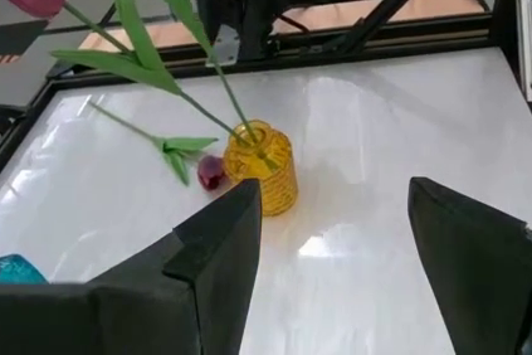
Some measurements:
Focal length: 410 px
The distance from the gripper fingertips to the yellow vase at [260, 160] is what, in millimeters?
=> 302 mm
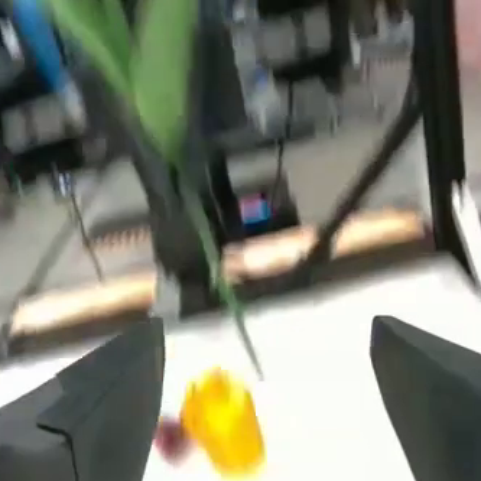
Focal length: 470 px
The distance from the gripper fingertips to the yellow vase at [218, 412] is what, in millimeters?
=> 347 mm
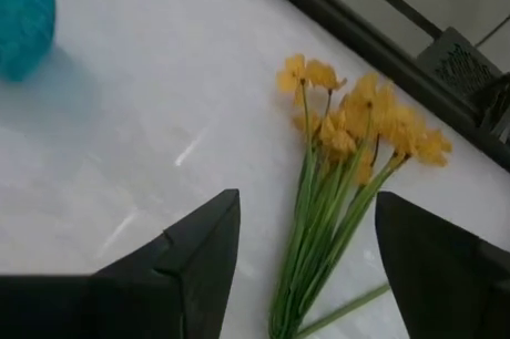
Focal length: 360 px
The distance from the gripper fingertips to the green stem at [349, 307] is what, in millimeters?
=> 159 mm
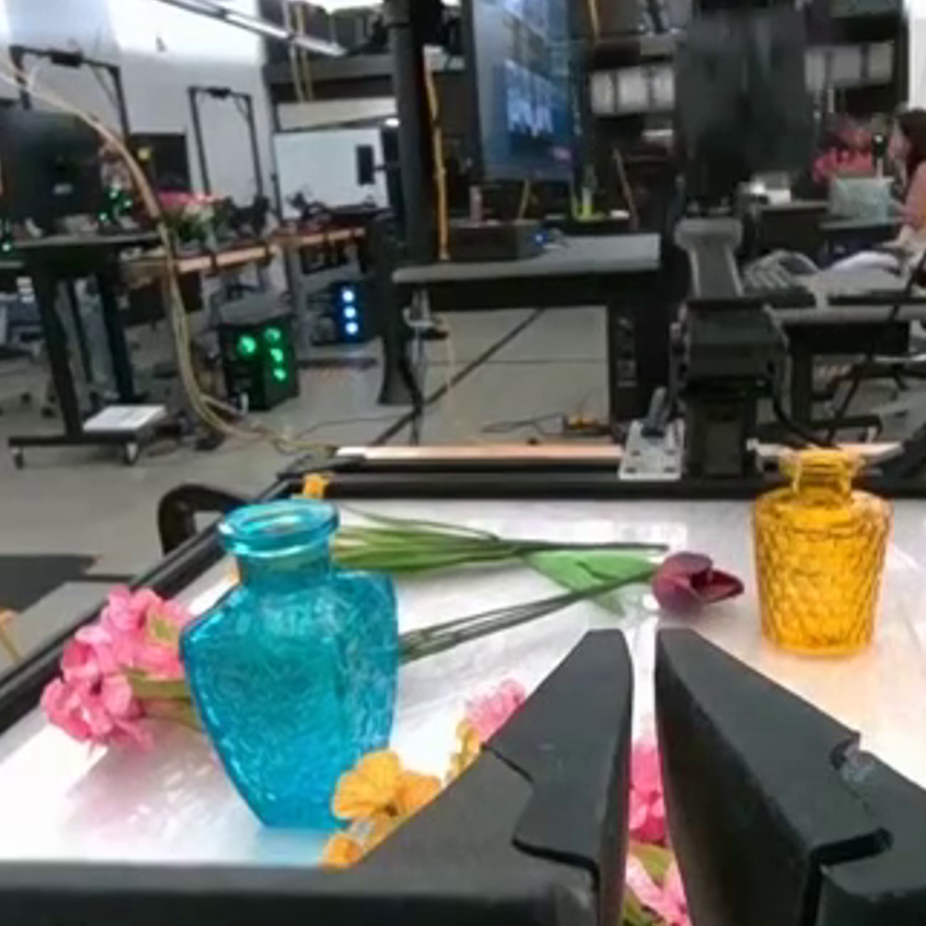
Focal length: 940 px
The distance from the gripper fingertips to the amber vase at [820, 520] is what, in millimeters?
=> 393 mm
